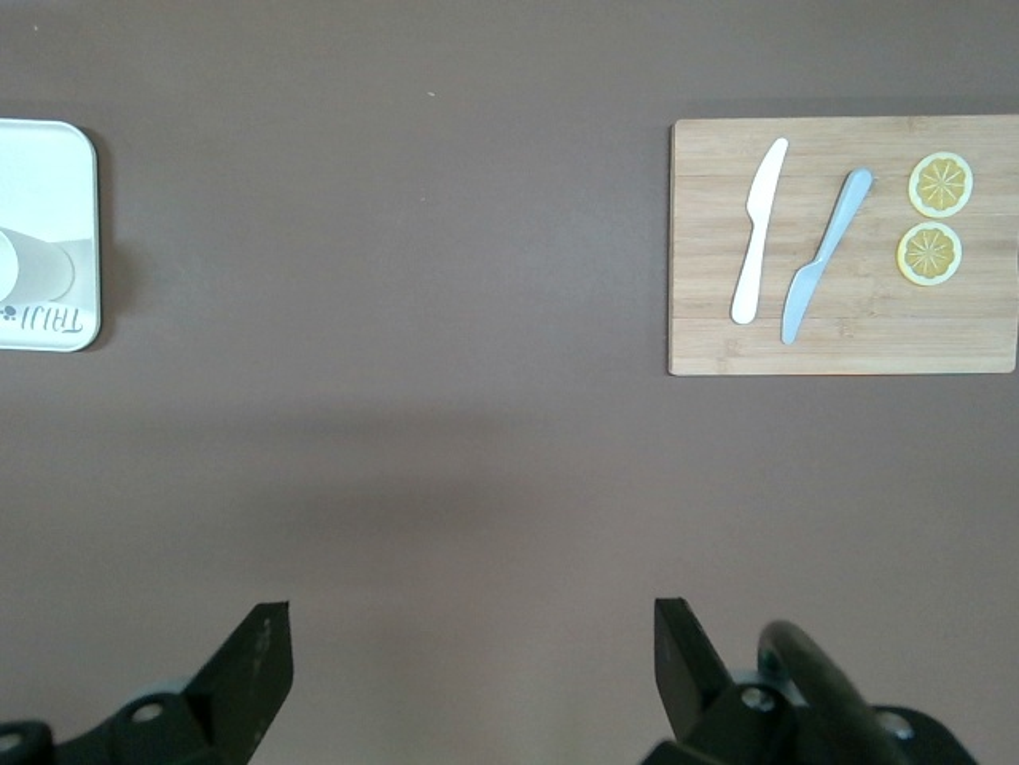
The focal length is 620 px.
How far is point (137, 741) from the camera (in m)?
0.10
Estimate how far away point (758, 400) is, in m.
0.61
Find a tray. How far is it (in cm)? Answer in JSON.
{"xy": [50, 158], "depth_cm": 59.2}
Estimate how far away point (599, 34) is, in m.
0.57
